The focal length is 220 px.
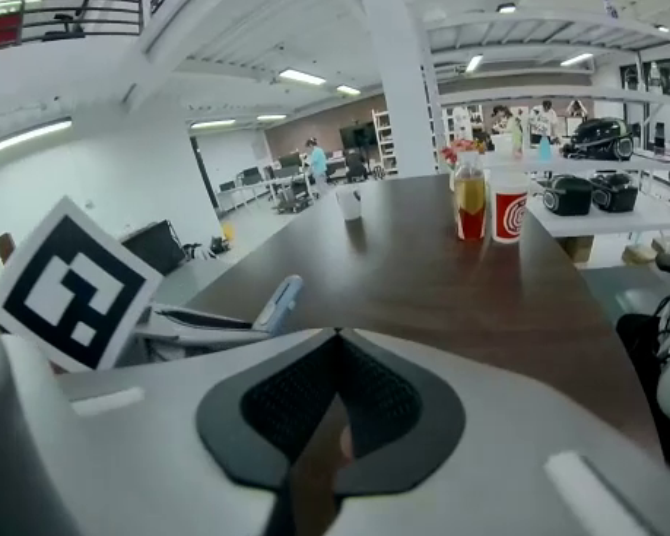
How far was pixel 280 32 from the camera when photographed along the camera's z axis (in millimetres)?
1692

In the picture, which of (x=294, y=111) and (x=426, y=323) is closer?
(x=426, y=323)

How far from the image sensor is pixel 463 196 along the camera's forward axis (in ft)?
1.282

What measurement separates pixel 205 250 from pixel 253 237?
1062mm

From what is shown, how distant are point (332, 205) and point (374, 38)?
896 mm

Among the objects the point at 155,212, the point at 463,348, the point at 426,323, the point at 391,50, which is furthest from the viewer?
the point at 155,212

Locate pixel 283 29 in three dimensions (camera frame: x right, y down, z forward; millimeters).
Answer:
(-639, -2728, 1636)

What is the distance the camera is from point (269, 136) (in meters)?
5.023

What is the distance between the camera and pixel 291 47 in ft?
6.945

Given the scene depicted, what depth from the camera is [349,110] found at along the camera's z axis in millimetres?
4655

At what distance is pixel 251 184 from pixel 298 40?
3634 mm

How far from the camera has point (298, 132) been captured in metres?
4.985

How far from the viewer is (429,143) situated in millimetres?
947

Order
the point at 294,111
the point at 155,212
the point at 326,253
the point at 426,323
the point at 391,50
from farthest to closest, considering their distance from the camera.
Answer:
1. the point at 294,111
2. the point at 155,212
3. the point at 391,50
4. the point at 326,253
5. the point at 426,323

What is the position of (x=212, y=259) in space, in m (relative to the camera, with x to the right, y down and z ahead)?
(-1.681, -0.079, 2.828)

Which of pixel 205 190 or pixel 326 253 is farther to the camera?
pixel 205 190

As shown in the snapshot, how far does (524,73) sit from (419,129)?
5727 mm

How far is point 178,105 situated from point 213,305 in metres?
4.225

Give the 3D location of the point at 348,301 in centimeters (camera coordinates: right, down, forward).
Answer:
(2.2, 5.8, 38.3)

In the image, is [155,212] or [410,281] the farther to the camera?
[155,212]

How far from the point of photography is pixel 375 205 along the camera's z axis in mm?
753

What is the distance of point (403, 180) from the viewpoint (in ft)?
3.152

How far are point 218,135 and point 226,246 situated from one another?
3.310 m
